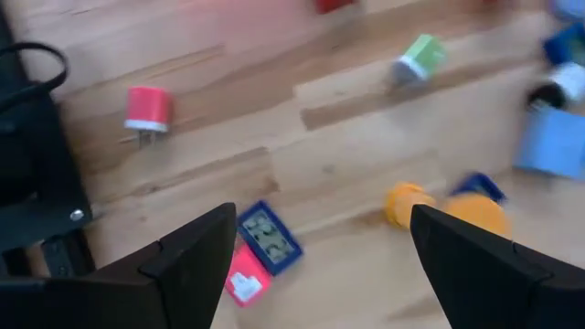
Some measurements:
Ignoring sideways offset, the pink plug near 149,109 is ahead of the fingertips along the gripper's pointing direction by 14.4cm.
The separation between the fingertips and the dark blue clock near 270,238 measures 16.5cm.
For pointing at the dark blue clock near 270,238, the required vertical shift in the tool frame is down.
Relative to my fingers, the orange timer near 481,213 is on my right.
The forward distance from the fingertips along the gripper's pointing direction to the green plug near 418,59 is 16.7cm.
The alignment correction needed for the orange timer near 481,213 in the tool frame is 10.7cm right and 3.5cm down.
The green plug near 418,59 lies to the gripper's right.
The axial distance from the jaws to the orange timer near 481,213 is 6.7cm.
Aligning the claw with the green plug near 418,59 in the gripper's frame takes 9.3cm right and 5.6cm up.
